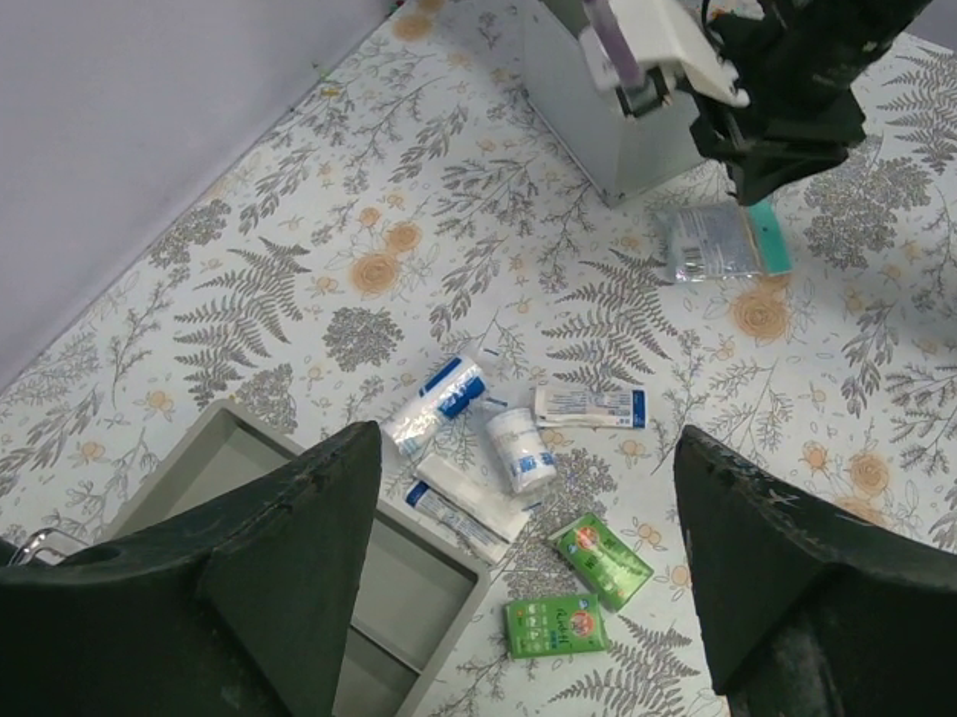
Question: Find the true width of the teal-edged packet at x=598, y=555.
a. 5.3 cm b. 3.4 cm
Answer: b

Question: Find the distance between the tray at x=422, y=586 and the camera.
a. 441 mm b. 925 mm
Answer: a

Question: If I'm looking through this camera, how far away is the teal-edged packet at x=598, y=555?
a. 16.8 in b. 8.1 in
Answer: a

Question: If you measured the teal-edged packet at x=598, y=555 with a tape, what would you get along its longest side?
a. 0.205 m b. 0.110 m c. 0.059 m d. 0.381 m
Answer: c

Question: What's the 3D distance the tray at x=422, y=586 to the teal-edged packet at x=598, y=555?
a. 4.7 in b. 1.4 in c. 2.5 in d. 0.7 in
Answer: a

